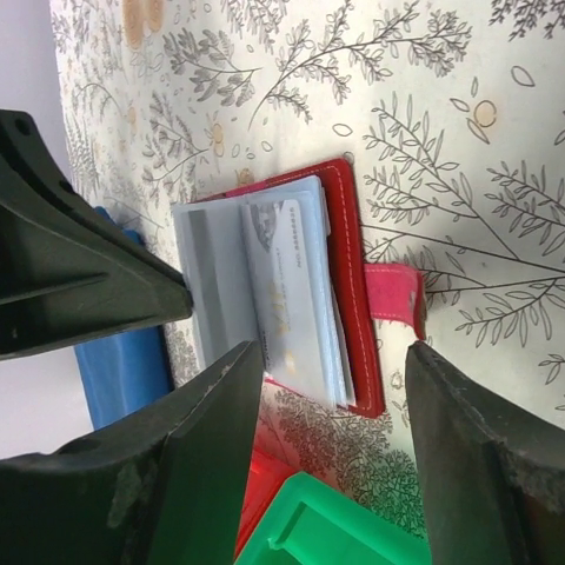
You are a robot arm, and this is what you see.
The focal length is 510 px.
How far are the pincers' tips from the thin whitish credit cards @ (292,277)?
It measures 8.0 centimetres.

